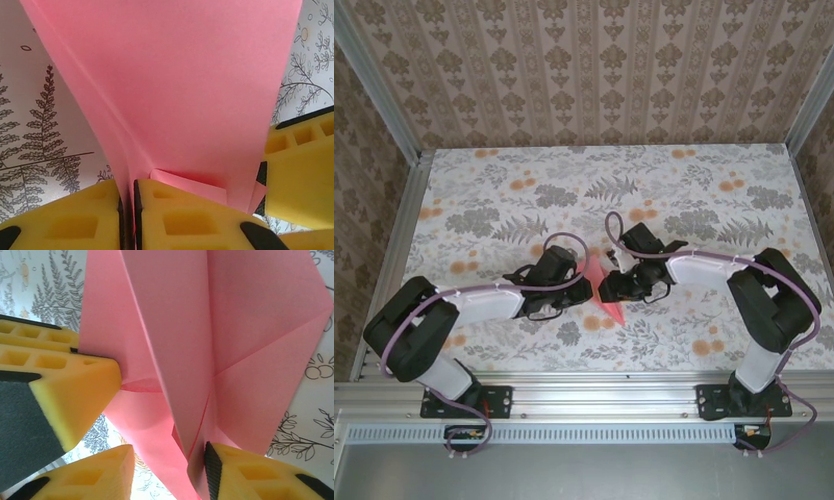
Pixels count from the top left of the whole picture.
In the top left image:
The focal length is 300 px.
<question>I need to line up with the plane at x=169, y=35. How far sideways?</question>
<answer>Right 1.4 cm.</answer>
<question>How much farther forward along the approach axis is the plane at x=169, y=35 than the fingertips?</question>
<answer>About 3.4 cm.</answer>
